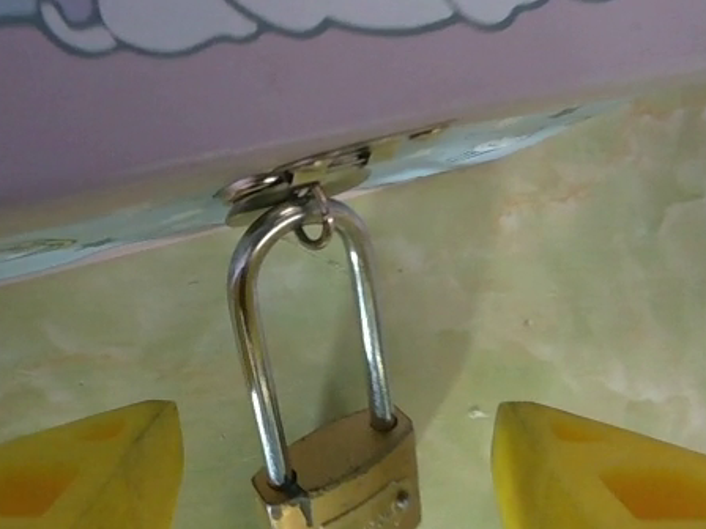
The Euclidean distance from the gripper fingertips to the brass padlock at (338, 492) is 1.7 centimeters.
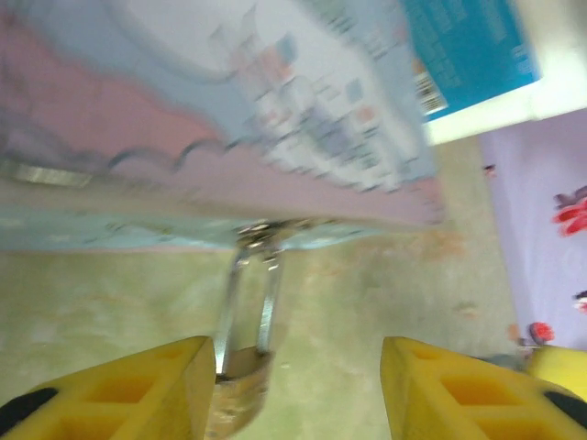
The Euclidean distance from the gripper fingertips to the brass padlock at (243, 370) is 4.3 centimeters.
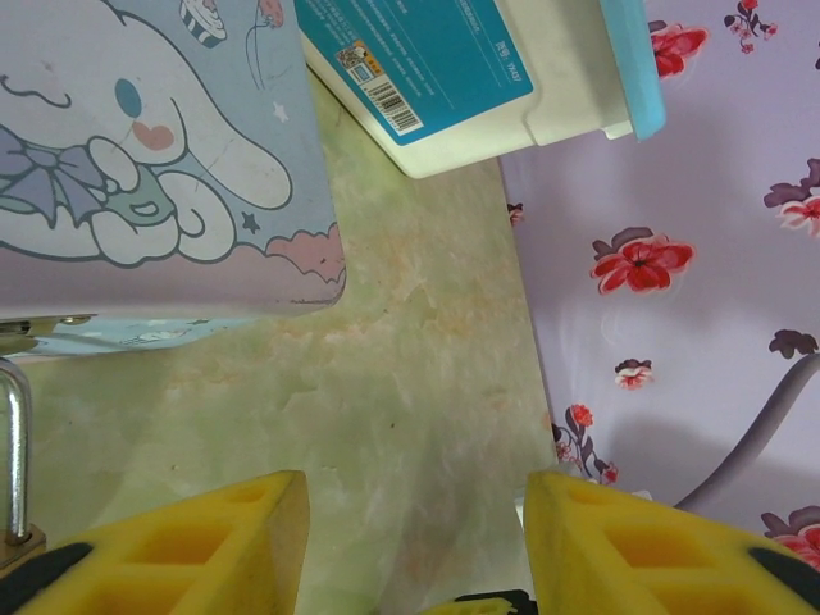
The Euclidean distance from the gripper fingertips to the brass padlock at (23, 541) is 10.1 centimeters.
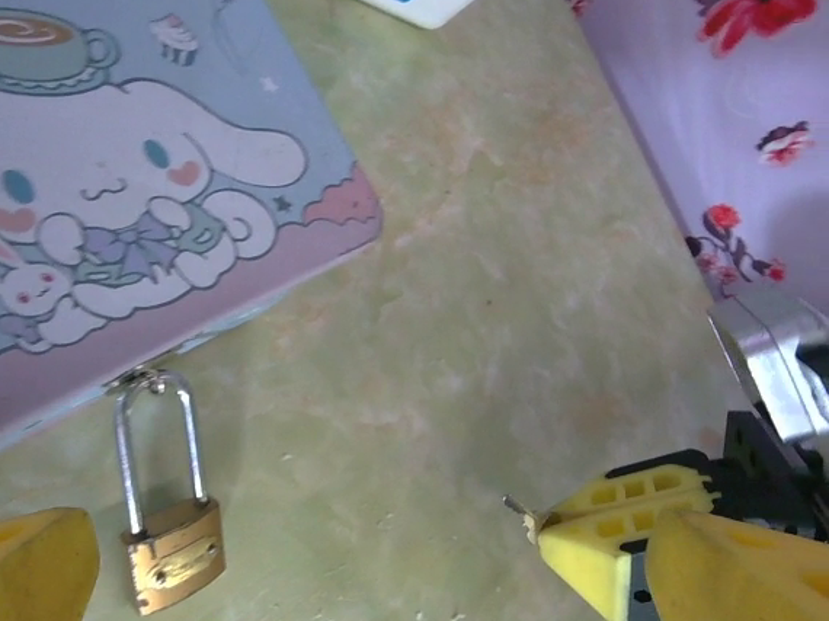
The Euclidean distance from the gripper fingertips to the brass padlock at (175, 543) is 10.2 centimeters.
